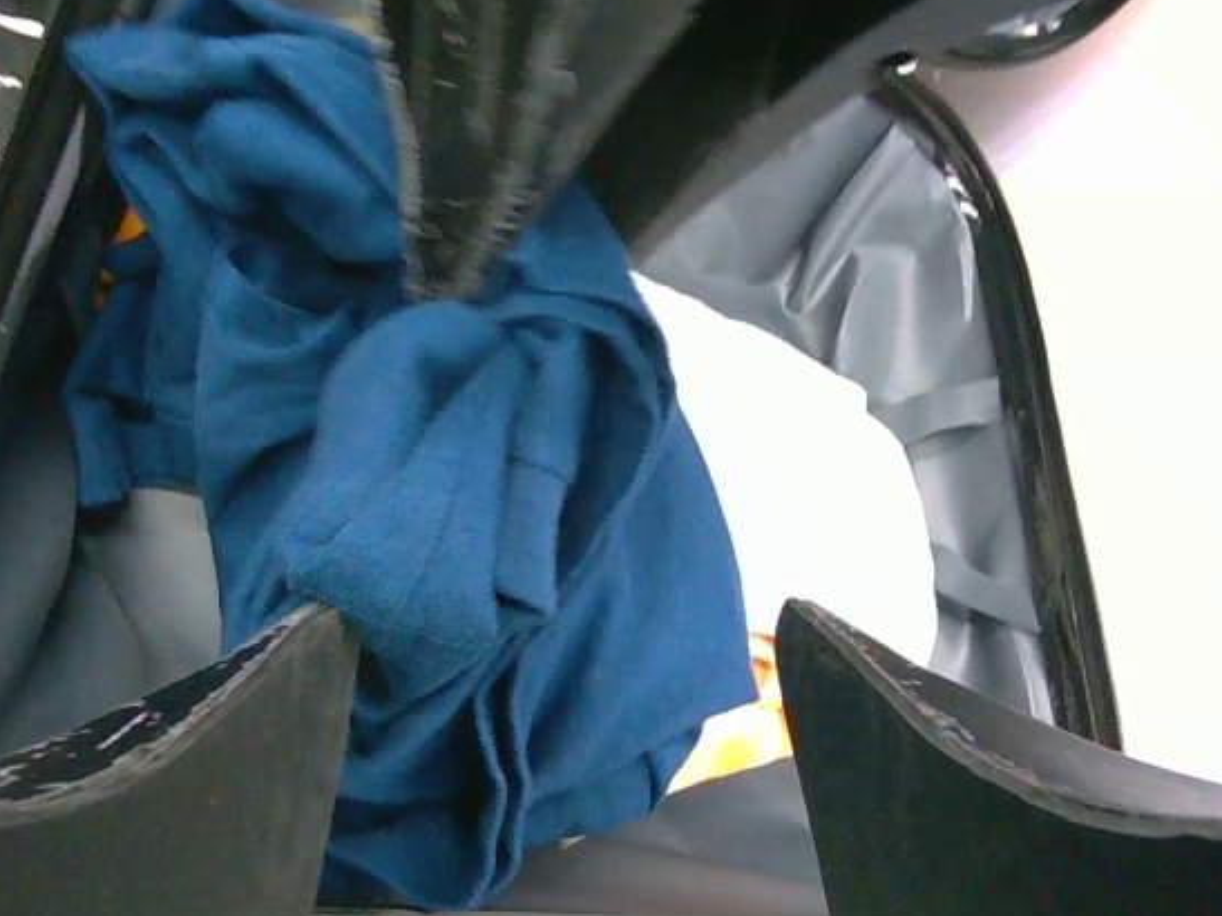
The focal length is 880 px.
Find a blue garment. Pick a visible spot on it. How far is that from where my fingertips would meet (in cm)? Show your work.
Where the fingertips would meet: pixel (565, 624), depth ~ 14.9 cm
Blue garment: pixel (474, 476), depth ~ 14.1 cm
Forward = object depth - fingertip depth = 14.1 - 14.9 = -0.8 cm
Right of the fingertips ~ -1.5 cm
Down from the fingertips ~ -2.5 cm
Distance = sqrt(forward**2 + right**2 + down**2) = sqrt((-0.8)**2 + (-1.5)**2 + (-2.5)**2) = 3.0 cm
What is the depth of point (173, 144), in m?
0.17
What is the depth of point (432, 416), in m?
0.14
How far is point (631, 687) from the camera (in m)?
0.23
